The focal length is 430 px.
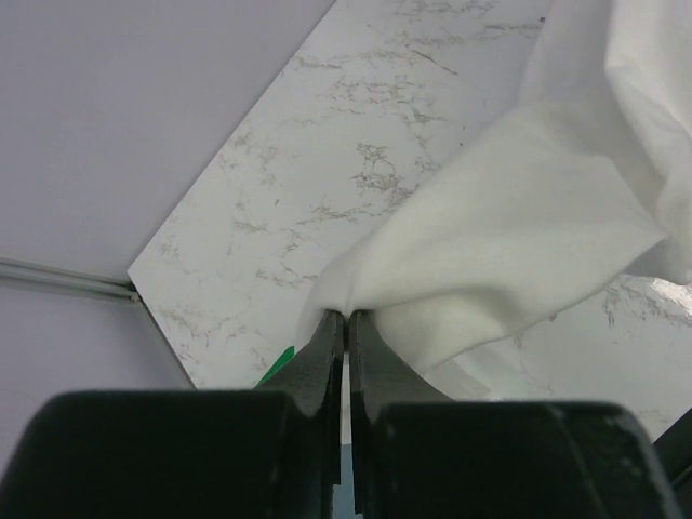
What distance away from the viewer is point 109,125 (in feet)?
1.941

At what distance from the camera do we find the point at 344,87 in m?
0.640

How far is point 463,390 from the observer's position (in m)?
0.472

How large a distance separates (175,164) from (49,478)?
2.432 feet

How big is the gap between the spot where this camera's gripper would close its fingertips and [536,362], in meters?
0.372

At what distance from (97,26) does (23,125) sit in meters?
0.156

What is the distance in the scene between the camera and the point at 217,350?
0.638 metres

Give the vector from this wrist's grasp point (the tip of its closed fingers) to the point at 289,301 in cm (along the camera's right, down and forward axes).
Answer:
(-8.8, 3.8, 45.2)

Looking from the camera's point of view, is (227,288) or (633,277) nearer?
(633,277)

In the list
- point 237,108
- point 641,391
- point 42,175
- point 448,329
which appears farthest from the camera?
point 237,108

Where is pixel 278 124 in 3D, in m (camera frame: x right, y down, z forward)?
(-0.119, -0.220, 0.682)

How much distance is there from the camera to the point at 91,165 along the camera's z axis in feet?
2.003

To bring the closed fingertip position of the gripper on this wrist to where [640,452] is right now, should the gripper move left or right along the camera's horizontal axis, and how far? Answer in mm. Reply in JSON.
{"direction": "right", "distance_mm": 23}

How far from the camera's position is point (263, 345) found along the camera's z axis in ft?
1.986

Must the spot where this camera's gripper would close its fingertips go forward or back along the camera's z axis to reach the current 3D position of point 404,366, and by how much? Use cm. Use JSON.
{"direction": "back", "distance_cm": 5.8}

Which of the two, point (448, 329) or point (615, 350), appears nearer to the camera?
point (448, 329)

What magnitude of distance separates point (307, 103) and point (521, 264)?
23.37 inches

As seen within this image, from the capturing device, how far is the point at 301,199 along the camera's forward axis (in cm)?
63.1

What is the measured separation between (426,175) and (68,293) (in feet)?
1.967

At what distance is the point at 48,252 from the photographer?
2.140 ft

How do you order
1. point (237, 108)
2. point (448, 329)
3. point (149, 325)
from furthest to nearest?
1. point (149, 325)
2. point (237, 108)
3. point (448, 329)

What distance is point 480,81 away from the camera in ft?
1.790

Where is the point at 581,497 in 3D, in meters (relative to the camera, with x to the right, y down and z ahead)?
(0.016, 0.016, 0.029)

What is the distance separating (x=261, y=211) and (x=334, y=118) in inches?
7.10

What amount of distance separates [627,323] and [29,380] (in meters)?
0.687

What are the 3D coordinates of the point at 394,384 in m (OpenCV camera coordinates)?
(0.008, 0.023, 0.080)
